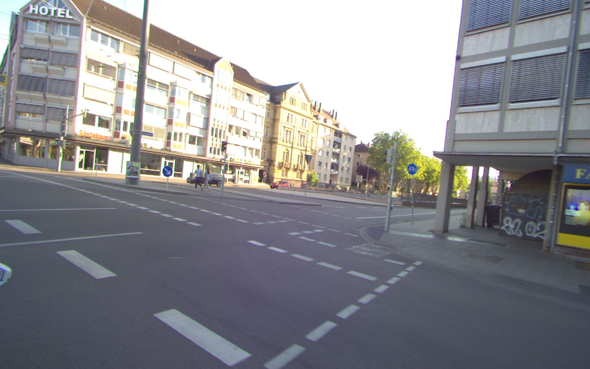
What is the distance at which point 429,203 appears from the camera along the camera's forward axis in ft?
132

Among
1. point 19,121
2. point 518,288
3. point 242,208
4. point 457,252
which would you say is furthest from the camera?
point 19,121

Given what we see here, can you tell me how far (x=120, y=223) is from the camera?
25.6 feet

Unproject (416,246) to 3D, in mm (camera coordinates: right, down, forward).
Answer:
(3876, 1646, 9751)

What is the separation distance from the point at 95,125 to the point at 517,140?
40.8m

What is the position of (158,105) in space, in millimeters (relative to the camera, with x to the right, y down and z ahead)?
(-18752, -11432, 41157)

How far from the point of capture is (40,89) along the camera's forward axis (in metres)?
33.8

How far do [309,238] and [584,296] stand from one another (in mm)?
6218

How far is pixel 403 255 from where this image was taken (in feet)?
27.3

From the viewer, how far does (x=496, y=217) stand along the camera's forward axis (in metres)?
17.5

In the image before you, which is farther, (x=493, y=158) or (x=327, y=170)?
(x=327, y=170)

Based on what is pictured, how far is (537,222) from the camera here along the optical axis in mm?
13195

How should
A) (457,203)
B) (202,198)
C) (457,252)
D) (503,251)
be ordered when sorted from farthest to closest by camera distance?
(457,203) > (202,198) > (503,251) > (457,252)

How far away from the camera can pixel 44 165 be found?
34632mm

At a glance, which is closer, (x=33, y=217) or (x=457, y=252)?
(x=33, y=217)

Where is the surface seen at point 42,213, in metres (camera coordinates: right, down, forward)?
(-6.72, 0.52, 8.03)

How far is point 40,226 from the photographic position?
21.4 ft

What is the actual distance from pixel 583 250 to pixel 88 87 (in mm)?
43712

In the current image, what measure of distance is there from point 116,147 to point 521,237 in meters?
40.2

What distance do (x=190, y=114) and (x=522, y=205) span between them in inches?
1677

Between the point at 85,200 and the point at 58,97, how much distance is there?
102 ft

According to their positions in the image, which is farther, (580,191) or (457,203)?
(457,203)

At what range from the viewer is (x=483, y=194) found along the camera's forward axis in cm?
1778
